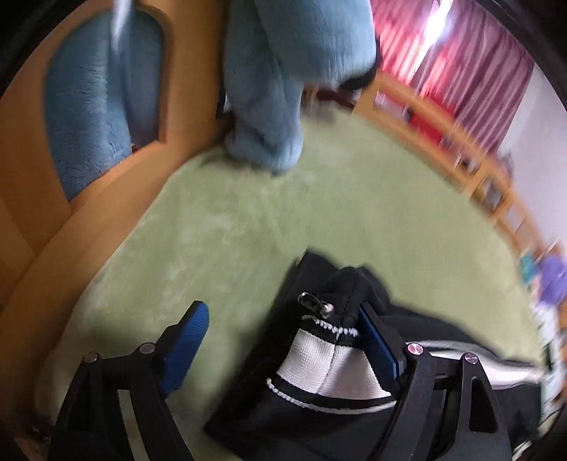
Can you measure the light blue fleece blanket seen at (269, 89) to the pants seen at (330, 337) in millimetres? -> 300
How far back from the lens is the light blue fleece blanket seen at (269, 89) in millimetres? -> 243
What distance separates pixel (293, 216) from pixel (110, 162) in millimetres? -> 248
how far away is the pants seen at (330, 337) from the camera in this shot
Report lengths in millimetres. -> 105
Estimate the camera's range to pixel (263, 273). Report lengths in millimetres. -> 234
